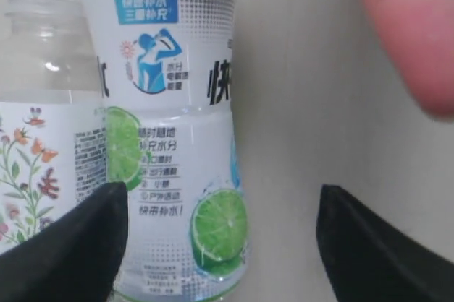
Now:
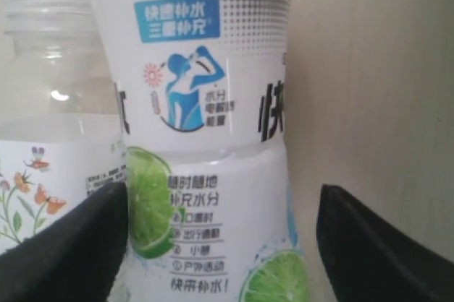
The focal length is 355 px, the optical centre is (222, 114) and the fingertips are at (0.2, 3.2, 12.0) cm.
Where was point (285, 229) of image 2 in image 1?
[228, 174]
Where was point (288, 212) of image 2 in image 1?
[231, 161]
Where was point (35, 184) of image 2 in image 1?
[32, 138]
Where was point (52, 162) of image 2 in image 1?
[47, 120]
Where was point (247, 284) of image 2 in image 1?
[197, 210]
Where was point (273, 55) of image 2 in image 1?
[220, 40]
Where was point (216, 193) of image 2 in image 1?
[175, 141]
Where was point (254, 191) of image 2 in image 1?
[204, 140]
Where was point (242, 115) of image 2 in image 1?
[195, 83]
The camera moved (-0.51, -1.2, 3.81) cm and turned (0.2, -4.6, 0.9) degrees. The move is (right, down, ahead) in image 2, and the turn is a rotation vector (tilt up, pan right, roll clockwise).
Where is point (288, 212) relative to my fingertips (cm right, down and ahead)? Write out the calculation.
Match in image 1: (231, 161)
Lens distortion: small
Corrected for the turn = (231, 161) rotated by (-0.2, 4.6, -0.9) degrees = (260, 162)
Parallax in y = 162 - 212 = -50 px
Pixels from centre = 162 - 114 = 48 px
Depth = (focal length * move down - pixels from centre * move ahead) / parallax = (355 * (-1.2) - 48 * 3.81) / (-50) = (-426 - 182.88) / (-50) = -608.88 / (-50) = 12.2 cm
Right of the camera = (x - centre x) * depth / focal length = (288 - 222) * 12.2 / 355 = 2.3 cm
Down from the camera = (y - centre y) * depth / focal length = (212 - 114) * 12.2 / 355 = 3.4 cm
Offset = (right, down, depth) - fingertips = (2.3, 3.4, 12.2) - (0.2, 3.2, 12.0) = (2.1, 0.2, 0.2) cm
Between the fingers? maybe
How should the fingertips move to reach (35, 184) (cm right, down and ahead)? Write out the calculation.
Match in image 1: (32, 138)
Lens distortion: small
Corrected for the turn = (32, 138) rotated by (-0.2, 4.6, -0.9) degrees = (68, 141)
Parallax in y = 141 - 184 = -43 px
Pixels from centre = 141 - 114 = 27 px
Depth = (focal length * move down - pixels from centre * move ahead) / parallax = (355 * (-1.2) - 27 * 3.81) / (-43) = (-426 - 102.87) / (-43) = -528.87 / (-43) = 12.3 cm
Right of the camera = (x - centre x) * depth / focal length = (35 - 222) * 12.3 / 355 = -6.5 cm
Down from the camera = (y - centre y) * depth / focal length = (184 - 114) * 12.3 / 355 = 2.4 cm
Offset = (right, down, depth) - fingertips = (-6.5, 2.4, 12.3) - (0.2, 3.2, 12.0) = (-6.7, -0.8, 0.3) cm
Between the fingers? no
